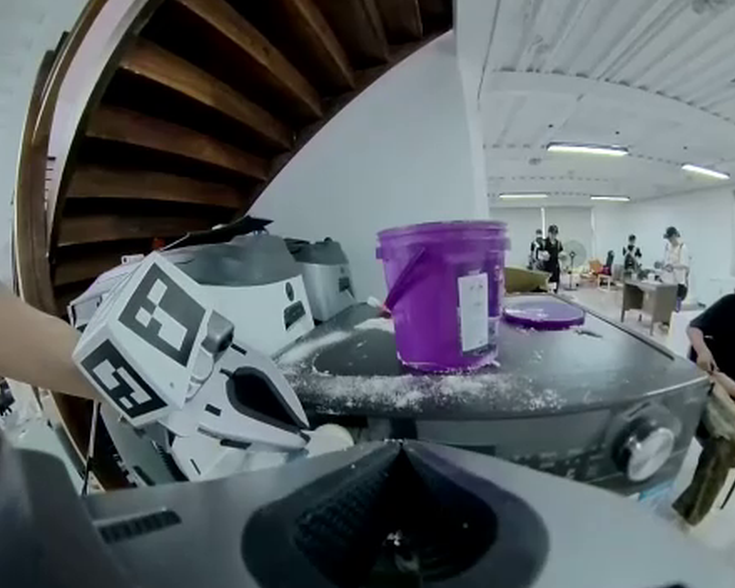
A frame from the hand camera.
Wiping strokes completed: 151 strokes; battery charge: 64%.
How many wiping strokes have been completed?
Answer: 151 strokes
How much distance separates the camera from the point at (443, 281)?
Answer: approximately 9.7 inches
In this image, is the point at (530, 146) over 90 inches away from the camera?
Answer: yes
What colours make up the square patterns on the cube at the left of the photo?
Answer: The patterns are black and white.
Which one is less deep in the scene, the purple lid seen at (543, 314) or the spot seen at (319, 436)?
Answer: the spot seen at (319, 436)
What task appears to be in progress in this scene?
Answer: Handling or cleaning up white powder
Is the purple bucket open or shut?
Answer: Open
